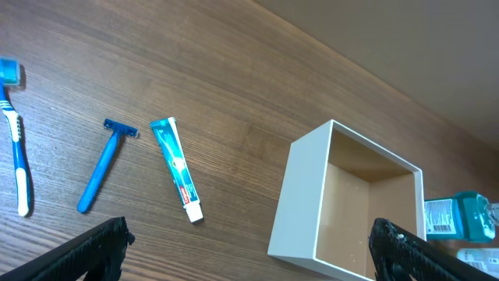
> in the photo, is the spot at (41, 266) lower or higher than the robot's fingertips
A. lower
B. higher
A.
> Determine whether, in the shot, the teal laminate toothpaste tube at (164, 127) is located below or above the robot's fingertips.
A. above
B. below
A.
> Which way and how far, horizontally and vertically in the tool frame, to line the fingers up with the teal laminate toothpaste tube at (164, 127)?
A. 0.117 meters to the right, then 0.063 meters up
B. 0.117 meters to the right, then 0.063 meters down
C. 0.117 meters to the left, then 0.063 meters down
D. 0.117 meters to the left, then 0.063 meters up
C.
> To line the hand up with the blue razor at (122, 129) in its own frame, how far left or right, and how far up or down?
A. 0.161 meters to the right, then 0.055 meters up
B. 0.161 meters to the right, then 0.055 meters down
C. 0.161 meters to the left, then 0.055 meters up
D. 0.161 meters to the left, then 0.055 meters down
D.
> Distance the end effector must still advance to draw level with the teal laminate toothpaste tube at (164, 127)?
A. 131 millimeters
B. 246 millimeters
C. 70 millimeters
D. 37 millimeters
B.
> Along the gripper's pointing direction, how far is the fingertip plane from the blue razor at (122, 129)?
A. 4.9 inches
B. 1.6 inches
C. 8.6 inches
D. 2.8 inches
C.
